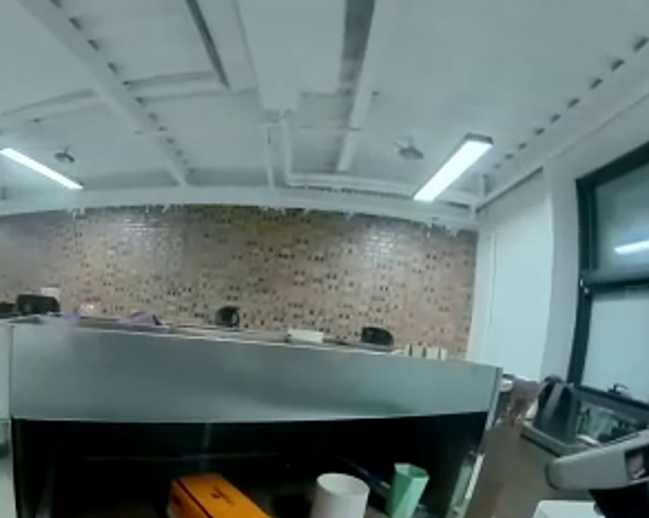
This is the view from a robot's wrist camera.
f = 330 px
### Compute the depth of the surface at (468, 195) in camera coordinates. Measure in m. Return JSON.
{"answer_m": 4.10}

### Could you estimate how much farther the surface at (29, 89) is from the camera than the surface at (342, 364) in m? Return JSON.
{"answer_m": 1.68}

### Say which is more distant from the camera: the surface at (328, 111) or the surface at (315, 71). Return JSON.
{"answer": "surface at (328, 111)"}

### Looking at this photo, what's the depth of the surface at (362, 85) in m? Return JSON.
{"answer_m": 2.39}

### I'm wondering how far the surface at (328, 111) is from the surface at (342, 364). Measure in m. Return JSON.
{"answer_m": 2.82}

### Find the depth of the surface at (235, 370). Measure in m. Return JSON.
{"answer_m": 0.28}

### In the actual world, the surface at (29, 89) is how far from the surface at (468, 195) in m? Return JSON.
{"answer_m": 4.35}

